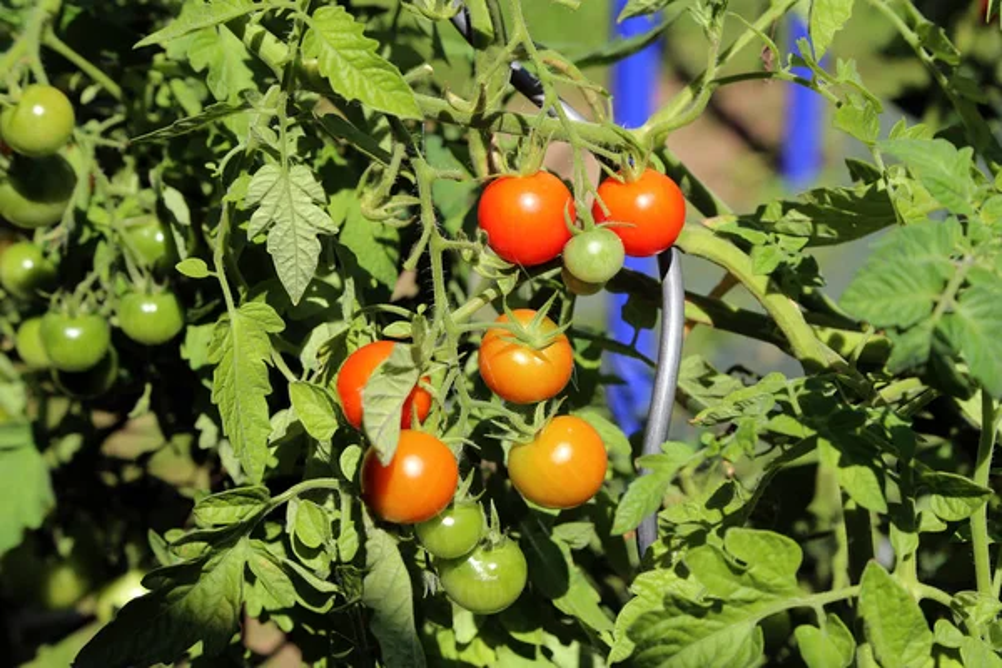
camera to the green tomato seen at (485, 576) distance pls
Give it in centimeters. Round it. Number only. 69
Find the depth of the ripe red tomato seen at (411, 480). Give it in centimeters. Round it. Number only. 63
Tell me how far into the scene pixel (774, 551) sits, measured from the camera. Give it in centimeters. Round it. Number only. 64
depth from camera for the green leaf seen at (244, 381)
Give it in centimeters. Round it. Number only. 69
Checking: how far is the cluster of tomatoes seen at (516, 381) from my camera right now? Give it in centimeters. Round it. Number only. 67
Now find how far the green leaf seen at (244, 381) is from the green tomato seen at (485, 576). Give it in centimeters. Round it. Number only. 13
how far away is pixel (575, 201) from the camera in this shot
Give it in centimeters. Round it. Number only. 66
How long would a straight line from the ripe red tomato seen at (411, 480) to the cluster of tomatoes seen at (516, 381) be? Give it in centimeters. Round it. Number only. 7
